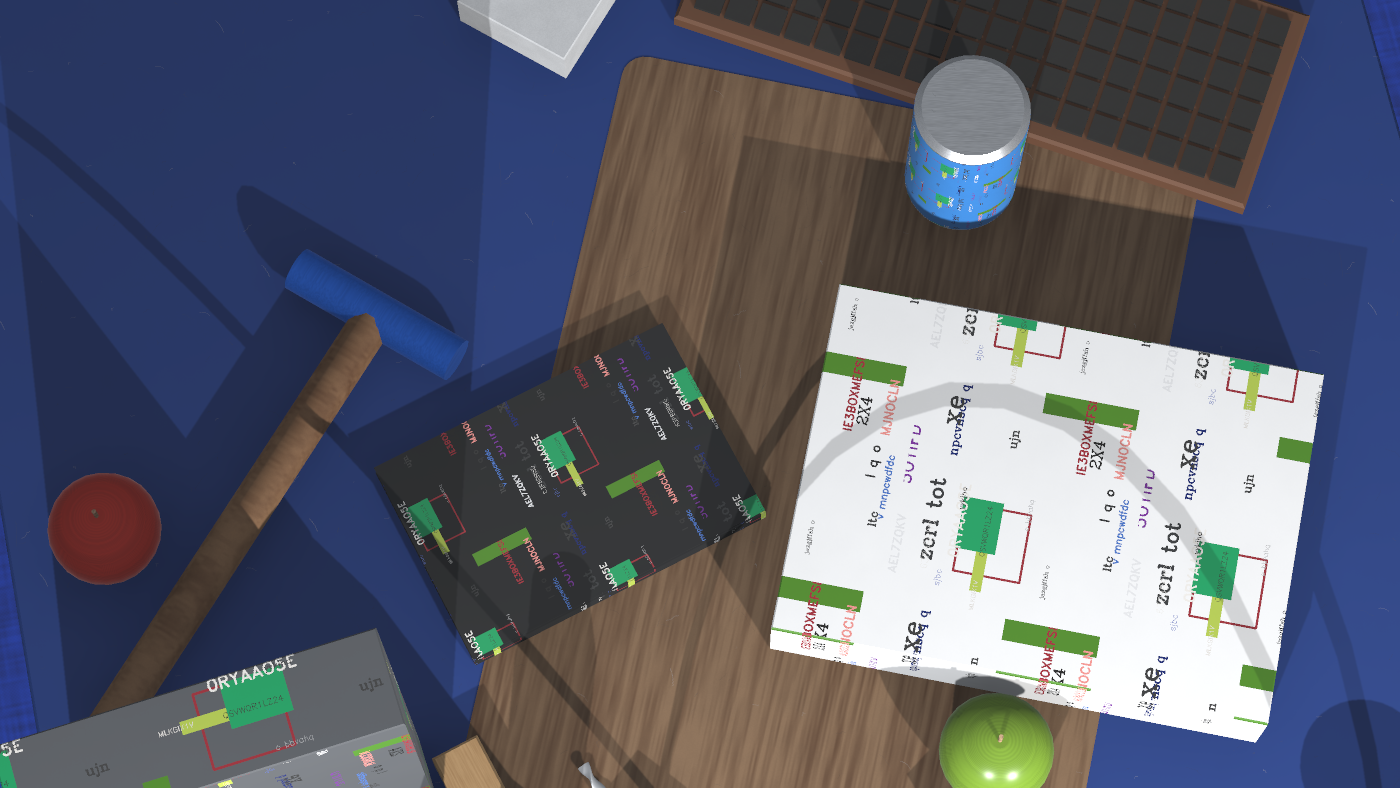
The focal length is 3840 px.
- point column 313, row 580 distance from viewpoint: 2.21 metres.
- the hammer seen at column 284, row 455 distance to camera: 2.21 metres.
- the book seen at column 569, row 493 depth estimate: 2.21 metres.
